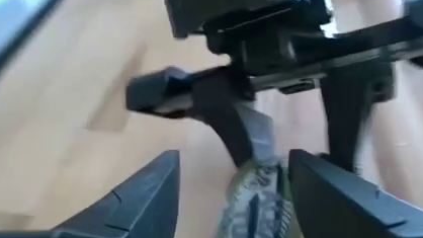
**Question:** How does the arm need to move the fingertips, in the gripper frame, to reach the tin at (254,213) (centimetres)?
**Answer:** right: 0.6 cm, down: 2.0 cm, forward: 0.0 cm

